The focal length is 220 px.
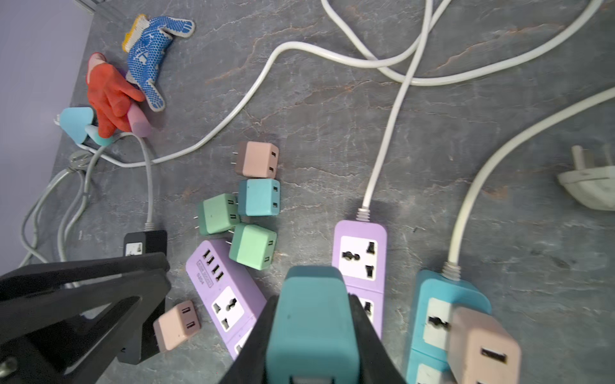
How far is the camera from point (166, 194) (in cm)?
34.4

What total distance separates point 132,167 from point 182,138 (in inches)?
4.57

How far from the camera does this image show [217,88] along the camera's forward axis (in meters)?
0.337

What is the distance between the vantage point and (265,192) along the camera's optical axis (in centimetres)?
25.2

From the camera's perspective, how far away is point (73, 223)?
1.366ft

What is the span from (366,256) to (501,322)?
0.398ft

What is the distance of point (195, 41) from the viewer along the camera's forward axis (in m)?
0.371

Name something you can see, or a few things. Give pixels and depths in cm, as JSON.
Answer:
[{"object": "held teal plug", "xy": [312, 335], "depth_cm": 6.0}]

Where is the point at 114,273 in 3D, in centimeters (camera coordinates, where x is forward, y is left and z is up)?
(14.9, 13.5, -5.7)

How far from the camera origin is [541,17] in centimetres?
20.3

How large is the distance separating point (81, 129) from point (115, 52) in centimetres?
16.8

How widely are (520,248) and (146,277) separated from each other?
28.6 cm

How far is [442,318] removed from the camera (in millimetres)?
173

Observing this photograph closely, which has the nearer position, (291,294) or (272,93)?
(291,294)

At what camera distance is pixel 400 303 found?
0.692ft

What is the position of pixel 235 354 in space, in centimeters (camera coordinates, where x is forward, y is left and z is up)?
(23.2, 8.0, -17.0)

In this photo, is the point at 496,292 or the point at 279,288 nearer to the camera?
the point at 496,292

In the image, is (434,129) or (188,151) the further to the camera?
(188,151)
